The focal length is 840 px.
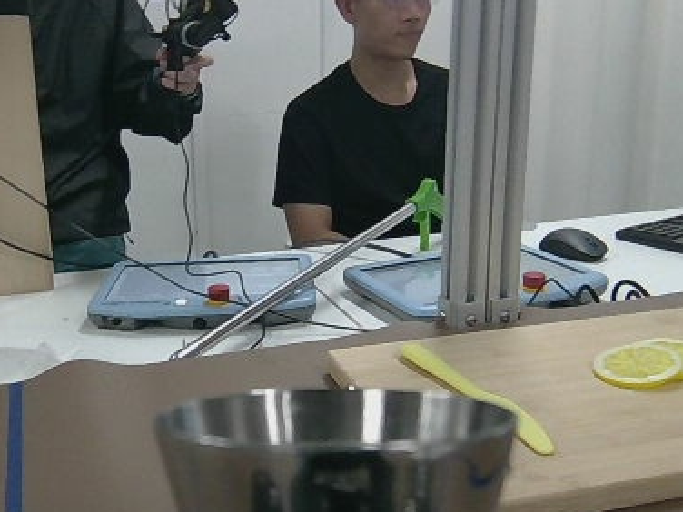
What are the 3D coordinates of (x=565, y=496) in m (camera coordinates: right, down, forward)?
(0.119, 0.129, 0.464)

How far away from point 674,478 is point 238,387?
0.303 metres

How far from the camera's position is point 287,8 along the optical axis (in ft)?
8.470

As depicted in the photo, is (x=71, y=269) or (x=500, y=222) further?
(x=71, y=269)

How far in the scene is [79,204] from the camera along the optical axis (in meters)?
1.539

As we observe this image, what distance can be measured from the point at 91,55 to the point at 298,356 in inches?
40.88

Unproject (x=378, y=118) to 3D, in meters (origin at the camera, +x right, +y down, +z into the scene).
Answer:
(0.073, -0.275, 1.714)

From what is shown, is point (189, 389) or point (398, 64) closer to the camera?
point (189, 389)

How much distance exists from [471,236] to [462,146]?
0.077 meters

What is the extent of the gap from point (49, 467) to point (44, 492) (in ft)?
0.099

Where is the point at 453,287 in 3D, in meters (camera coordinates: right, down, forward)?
(0.095, 0.027, 0.735)

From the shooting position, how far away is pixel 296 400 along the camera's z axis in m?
0.164

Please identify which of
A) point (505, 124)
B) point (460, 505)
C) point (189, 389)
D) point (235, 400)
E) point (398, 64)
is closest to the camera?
point (460, 505)

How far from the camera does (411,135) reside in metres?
1.731

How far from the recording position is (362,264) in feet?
4.283

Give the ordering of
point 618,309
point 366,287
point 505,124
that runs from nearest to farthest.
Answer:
point 505,124, point 618,309, point 366,287

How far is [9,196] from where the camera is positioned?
118.3 cm

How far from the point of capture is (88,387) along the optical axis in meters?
0.631

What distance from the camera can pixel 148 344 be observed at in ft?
3.312

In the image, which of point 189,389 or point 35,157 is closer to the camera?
point 189,389

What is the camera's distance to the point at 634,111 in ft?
9.065

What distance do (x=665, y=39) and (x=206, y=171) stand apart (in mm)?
1434

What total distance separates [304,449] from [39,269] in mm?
1202
